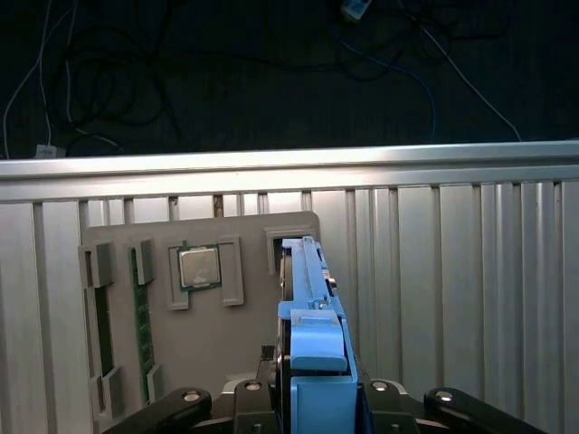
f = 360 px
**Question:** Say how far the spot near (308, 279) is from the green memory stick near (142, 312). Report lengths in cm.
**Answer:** Best guess: 19.3 centimetres.

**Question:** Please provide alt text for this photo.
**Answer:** A robotic gripper reaches over a tray of computer components resting on a ribbed metal surface, with loose cables in the dark area beyond.

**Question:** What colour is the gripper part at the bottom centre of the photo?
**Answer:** The gripper part is light blue.

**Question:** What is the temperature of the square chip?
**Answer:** The temperature of the chip cannot be determined from the photo.

